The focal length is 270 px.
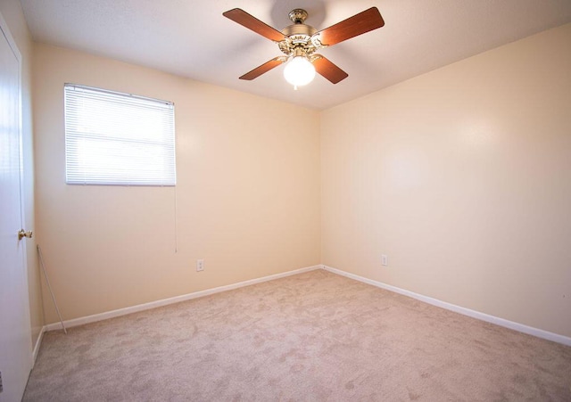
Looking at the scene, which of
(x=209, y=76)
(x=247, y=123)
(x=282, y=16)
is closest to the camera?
(x=282, y=16)

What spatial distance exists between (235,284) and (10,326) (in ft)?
7.09

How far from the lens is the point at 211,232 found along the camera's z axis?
10.5 feet

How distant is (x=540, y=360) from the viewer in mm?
1864

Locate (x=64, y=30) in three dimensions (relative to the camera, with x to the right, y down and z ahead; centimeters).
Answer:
(-173, -134, 210)

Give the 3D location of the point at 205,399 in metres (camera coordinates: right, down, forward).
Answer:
(-0.46, 1.13, 1.52)

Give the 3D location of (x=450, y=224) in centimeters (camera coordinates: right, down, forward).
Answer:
(169, 24, 274)

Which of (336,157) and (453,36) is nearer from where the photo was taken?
(453,36)

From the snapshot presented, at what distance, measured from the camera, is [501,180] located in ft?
7.79

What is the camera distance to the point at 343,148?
152 inches

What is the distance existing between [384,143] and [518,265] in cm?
180

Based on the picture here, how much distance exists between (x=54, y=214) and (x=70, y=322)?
969 mm

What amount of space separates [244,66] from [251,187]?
1434mm

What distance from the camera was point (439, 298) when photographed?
282 centimetres

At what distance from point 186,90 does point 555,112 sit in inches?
134

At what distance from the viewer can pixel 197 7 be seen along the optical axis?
1.84 metres

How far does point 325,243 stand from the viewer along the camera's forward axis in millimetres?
4191

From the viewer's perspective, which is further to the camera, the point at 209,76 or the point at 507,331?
the point at 209,76

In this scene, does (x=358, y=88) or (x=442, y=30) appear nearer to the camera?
(x=442, y=30)

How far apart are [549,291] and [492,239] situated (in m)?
0.53

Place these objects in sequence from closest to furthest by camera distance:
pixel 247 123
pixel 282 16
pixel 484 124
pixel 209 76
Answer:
1. pixel 282 16
2. pixel 484 124
3. pixel 209 76
4. pixel 247 123

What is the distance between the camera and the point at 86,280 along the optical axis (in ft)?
8.06

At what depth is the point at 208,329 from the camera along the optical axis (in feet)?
7.66
